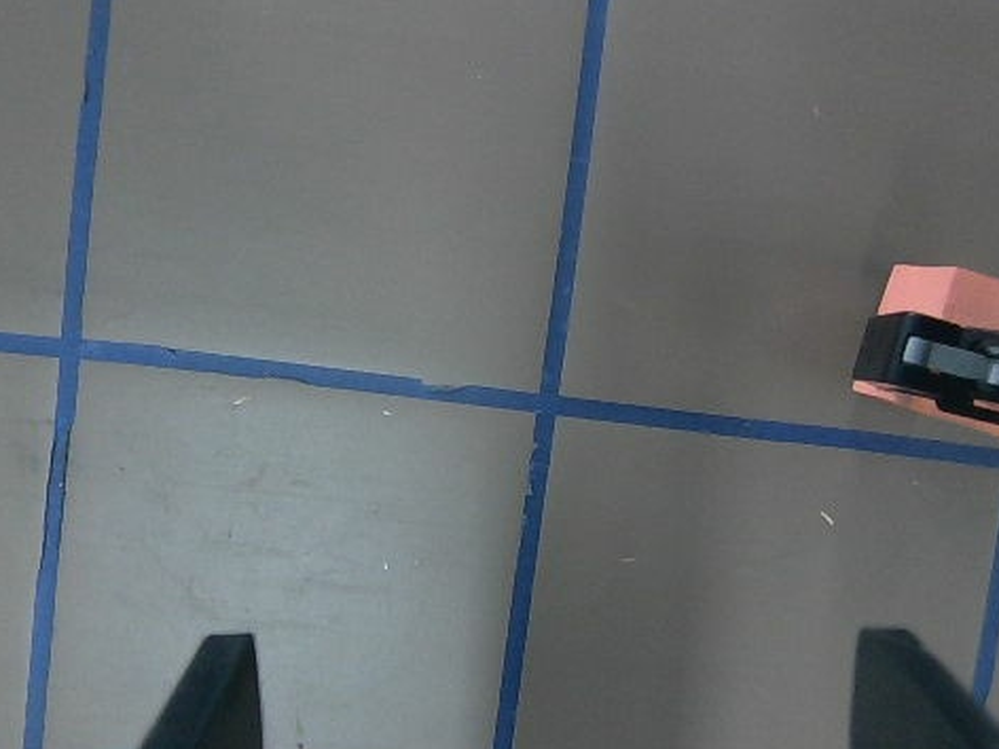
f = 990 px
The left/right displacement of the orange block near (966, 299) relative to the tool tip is 19.0 centimeters to the right.
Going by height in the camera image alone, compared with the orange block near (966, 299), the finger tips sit lower.
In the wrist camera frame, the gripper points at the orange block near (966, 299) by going up.
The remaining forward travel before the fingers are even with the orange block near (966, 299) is 28.4 centimeters.
